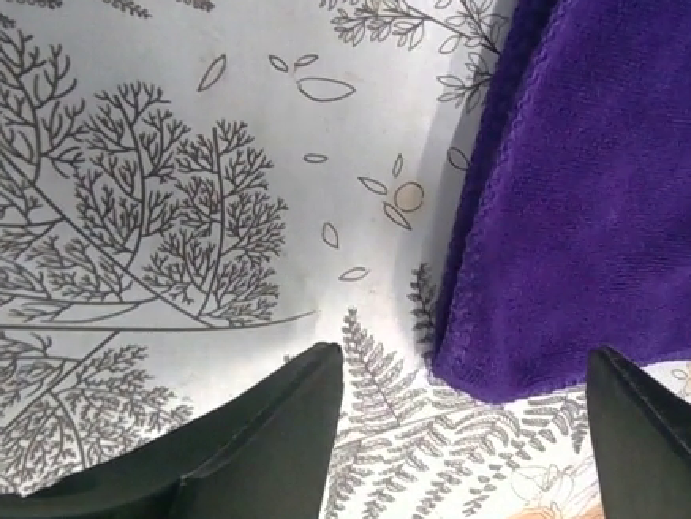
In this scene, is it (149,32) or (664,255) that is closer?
(149,32)

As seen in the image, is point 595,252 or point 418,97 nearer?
point 418,97

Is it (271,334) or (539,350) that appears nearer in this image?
(271,334)

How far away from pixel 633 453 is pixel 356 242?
0.252 feet

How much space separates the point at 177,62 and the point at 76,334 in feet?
0.182

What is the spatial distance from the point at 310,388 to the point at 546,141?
0.076 m

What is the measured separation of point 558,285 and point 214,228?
90mm

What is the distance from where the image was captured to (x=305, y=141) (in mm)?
137

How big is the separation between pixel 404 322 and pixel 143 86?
0.081 metres

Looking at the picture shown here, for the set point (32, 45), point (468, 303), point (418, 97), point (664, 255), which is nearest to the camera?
point (32, 45)

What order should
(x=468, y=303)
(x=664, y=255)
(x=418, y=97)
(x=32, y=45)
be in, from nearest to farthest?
(x=32, y=45), (x=418, y=97), (x=468, y=303), (x=664, y=255)

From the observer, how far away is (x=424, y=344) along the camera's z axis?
17.6 cm

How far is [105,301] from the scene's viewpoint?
139mm

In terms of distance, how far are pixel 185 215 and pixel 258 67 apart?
31 millimetres

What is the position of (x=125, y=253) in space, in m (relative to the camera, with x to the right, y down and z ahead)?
(-0.040, -0.001, 0.135)

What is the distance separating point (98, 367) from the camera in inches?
5.72

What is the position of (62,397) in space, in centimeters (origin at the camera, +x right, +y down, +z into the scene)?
(-5.4, 2.7, 14.6)

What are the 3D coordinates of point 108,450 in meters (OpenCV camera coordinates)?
(-0.049, 0.041, 0.156)

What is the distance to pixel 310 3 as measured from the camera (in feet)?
0.408

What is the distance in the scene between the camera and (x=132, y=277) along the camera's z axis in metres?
0.138

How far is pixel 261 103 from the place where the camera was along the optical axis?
0.428ft

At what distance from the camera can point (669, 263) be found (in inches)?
7.33

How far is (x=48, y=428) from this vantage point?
0.148m
